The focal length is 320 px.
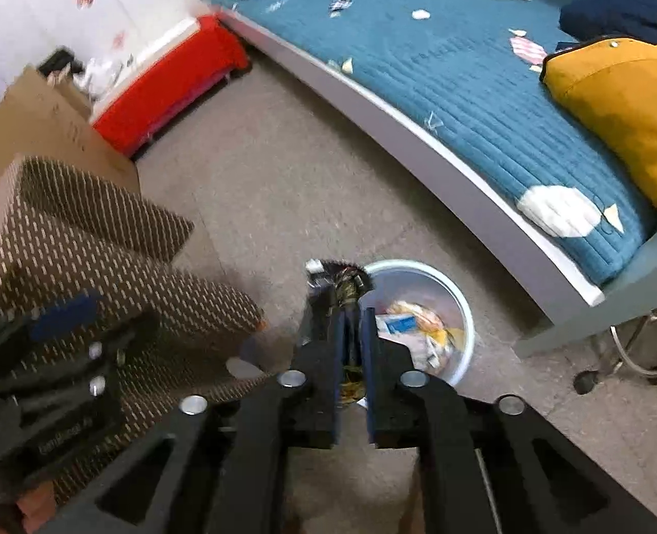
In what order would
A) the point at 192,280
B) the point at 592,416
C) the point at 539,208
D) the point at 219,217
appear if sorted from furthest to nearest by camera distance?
the point at 219,217 → the point at 592,416 → the point at 192,280 → the point at 539,208

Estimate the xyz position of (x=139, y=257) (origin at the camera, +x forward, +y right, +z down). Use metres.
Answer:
(0.315, -0.216, -0.007)

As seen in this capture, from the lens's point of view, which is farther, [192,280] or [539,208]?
[192,280]

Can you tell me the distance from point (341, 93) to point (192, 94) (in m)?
1.069

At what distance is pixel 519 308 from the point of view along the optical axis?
2.131ft

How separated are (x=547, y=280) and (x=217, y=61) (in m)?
1.519

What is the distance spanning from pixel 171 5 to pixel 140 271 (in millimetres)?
1646

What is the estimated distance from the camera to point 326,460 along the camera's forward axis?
67.4 cm

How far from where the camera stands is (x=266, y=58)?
4.360 ft

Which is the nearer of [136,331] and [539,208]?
[136,331]

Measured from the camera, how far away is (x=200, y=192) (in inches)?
43.48

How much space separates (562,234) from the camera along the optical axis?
0.923 feet

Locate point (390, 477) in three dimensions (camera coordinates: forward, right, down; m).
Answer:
(0.616, 0.132, 0.501)

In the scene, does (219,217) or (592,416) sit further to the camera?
(219,217)

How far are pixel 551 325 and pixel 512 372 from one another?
0.259 m

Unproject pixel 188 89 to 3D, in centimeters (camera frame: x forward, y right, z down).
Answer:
(122.3, -68.3, -81.5)

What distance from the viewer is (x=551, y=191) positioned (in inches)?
11.41

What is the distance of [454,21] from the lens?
460mm

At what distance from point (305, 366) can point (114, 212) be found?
1.422ft

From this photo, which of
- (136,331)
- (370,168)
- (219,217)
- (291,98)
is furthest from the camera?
(291,98)

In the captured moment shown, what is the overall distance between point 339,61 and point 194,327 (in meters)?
0.521

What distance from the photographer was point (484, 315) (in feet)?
2.218

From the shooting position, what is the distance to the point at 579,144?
28.9cm
